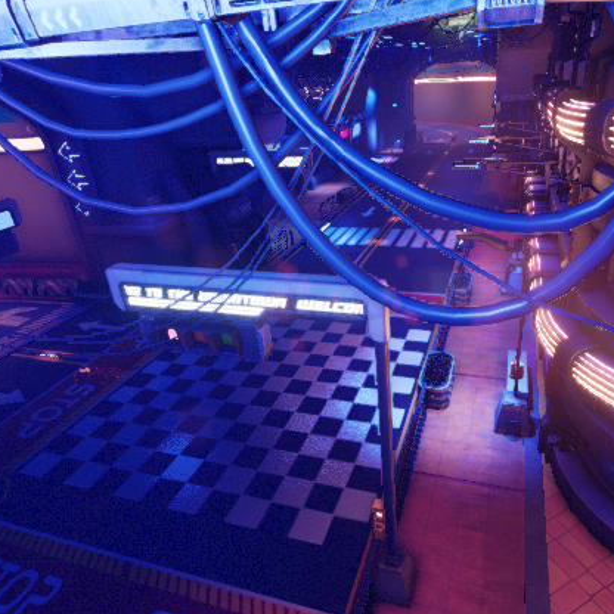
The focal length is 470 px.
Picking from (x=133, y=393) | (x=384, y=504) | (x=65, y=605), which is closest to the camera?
(x=384, y=504)

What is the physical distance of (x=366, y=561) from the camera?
1096 cm

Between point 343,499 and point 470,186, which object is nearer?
point 343,499

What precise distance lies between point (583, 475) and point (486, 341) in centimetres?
792

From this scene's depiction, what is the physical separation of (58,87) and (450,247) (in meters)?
22.1

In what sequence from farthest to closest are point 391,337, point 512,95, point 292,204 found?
point 512,95 > point 391,337 > point 292,204

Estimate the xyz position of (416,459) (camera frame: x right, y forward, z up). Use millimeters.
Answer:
(3239, 13490, -4415)

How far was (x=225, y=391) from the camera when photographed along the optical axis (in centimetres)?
1814

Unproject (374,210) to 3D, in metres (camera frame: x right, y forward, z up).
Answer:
(5.78, 38.90, 8.09)

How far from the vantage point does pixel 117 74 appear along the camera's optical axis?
2184 centimetres

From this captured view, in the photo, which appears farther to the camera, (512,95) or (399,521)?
(512,95)

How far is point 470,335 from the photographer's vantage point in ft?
62.7

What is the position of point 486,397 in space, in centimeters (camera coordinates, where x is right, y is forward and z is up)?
(613, 1549, -307)

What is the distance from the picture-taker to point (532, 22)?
2.79 meters

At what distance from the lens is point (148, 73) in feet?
69.6

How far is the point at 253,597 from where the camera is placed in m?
10.9

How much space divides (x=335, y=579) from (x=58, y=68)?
21.1 metres

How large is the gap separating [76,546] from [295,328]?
11.7m

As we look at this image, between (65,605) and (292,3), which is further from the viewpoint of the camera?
(65,605)

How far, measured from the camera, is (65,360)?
858 inches

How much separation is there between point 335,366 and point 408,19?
15.8 metres

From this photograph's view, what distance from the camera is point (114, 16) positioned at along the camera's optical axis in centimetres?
293

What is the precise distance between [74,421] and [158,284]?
37.1 ft
